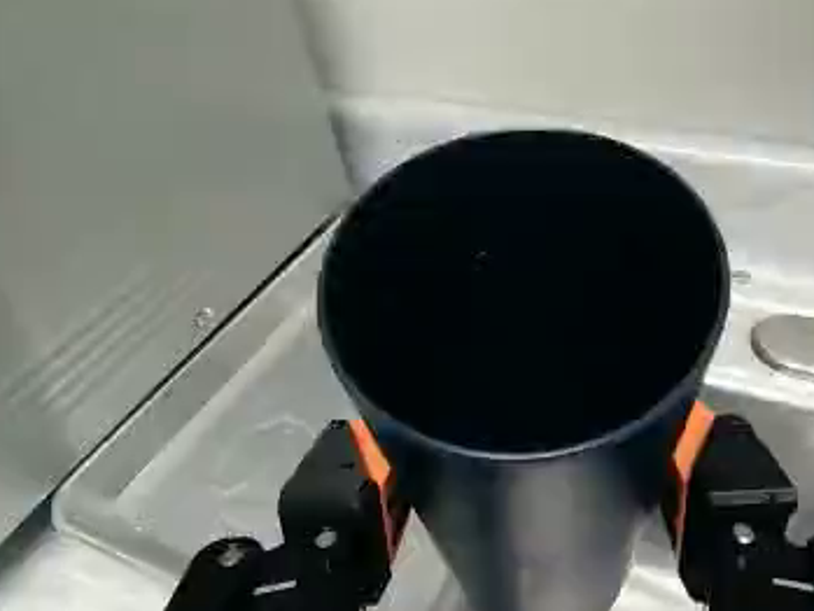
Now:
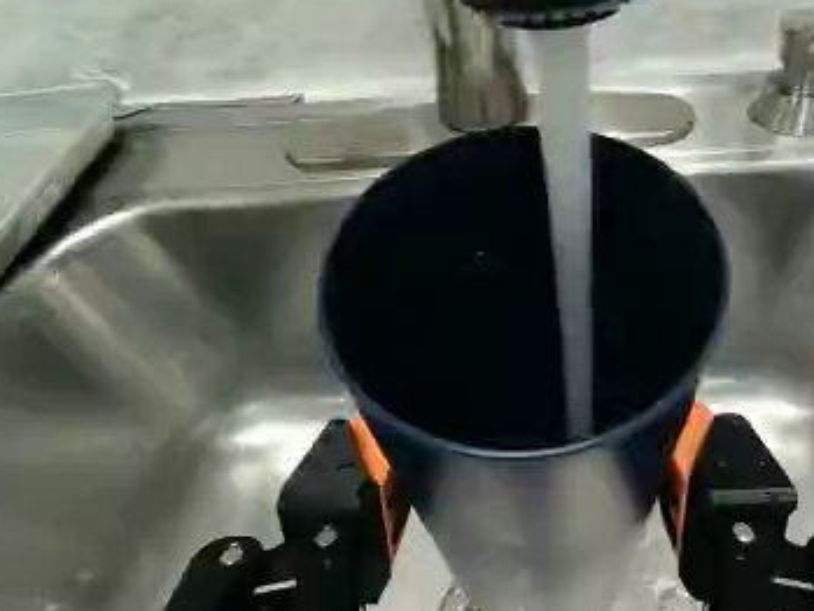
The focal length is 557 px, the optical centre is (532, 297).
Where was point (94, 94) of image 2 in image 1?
hidden
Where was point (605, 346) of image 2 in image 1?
moved
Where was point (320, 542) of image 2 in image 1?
on the gripper
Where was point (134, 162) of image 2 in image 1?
hidden
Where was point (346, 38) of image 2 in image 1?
out of view
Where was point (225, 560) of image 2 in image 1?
on the gripper
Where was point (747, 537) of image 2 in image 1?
on the gripper
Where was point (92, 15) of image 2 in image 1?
hidden
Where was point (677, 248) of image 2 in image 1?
moved
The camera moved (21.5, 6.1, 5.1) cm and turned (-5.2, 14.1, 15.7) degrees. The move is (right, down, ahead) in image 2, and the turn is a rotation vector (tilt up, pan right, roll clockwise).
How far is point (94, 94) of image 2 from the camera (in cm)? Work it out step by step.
In image 1: hidden, so can't triangulate
Depth: about 38.1 cm
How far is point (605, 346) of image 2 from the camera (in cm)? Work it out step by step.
In image 1: it moved, so can't triangulate
Depth: about 17.9 cm
